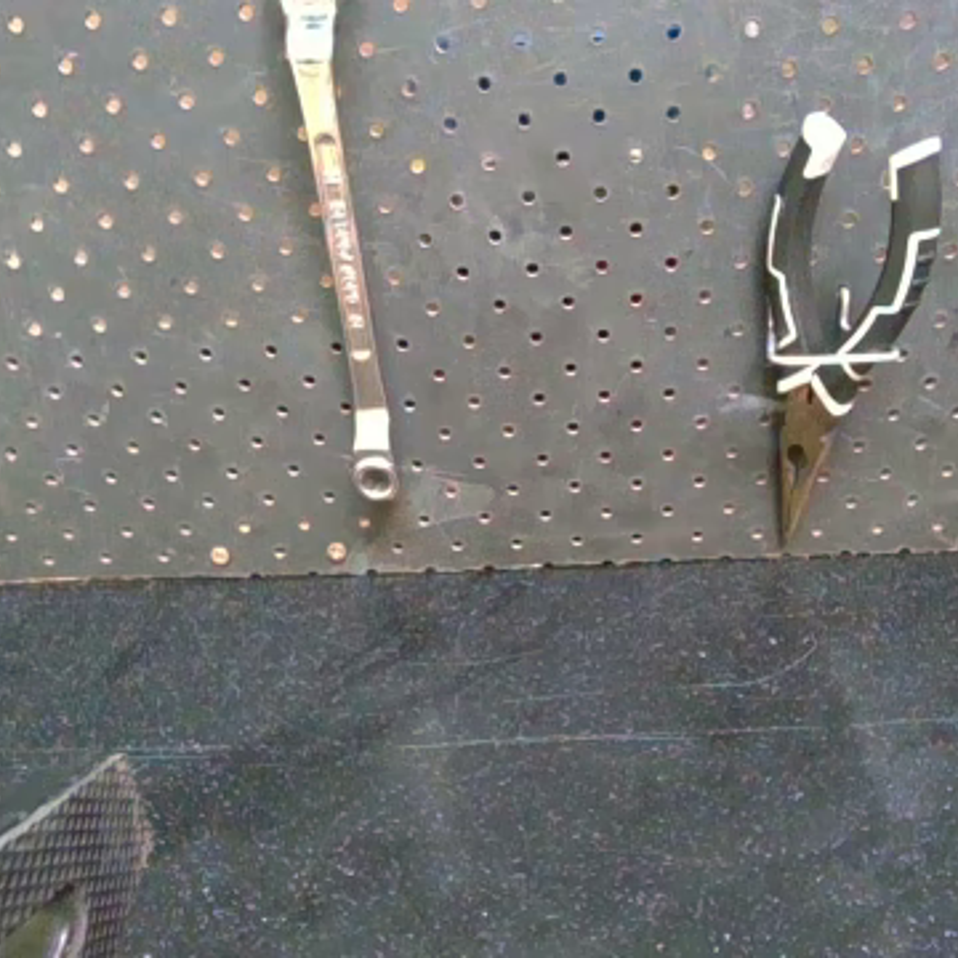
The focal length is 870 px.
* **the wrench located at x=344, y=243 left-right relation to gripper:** left
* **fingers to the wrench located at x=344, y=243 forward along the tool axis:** 23.6 centimetres
